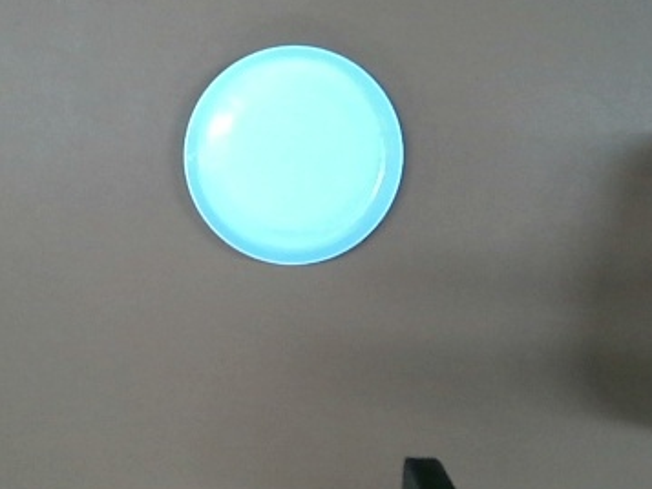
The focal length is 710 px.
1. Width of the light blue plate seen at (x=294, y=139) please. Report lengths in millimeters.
Approx. 185 millimeters.
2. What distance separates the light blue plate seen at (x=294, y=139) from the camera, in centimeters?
Approx. 61.2 centimeters.
